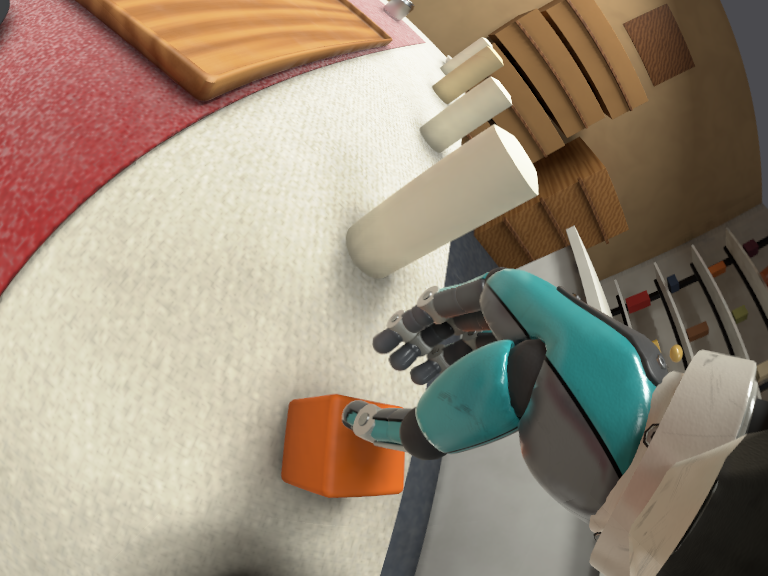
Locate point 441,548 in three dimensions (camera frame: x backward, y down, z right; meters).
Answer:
(-0.941, 1.102, 0.243)

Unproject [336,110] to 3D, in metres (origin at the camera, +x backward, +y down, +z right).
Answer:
(-0.313, -0.208, -0.056)

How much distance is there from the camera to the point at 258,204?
0.647 ft

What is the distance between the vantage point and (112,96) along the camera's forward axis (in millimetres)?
123

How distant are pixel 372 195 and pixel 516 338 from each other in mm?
261

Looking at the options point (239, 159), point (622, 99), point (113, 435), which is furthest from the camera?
point (622, 99)

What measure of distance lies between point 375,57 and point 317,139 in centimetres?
39.4

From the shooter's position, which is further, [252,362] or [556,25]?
[556,25]

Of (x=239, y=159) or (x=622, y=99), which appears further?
(x=622, y=99)

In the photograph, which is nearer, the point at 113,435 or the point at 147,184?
the point at 113,435

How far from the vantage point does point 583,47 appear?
116.7 centimetres

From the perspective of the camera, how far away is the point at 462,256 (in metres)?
2.179

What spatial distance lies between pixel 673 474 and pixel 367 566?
0.711ft

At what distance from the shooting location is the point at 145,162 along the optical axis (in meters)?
0.141

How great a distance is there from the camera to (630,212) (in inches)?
100.17

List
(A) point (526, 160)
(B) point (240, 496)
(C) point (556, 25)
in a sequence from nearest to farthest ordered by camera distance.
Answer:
1. (B) point (240, 496)
2. (A) point (526, 160)
3. (C) point (556, 25)

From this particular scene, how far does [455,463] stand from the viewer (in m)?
1.221

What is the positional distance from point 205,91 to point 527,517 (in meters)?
1.366

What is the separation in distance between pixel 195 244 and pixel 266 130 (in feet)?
0.430

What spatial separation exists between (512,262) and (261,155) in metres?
2.687

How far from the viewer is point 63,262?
0.093 meters

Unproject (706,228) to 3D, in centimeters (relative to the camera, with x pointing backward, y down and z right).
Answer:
(-219.2, -73.8, 399.8)

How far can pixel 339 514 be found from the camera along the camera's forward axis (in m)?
0.153
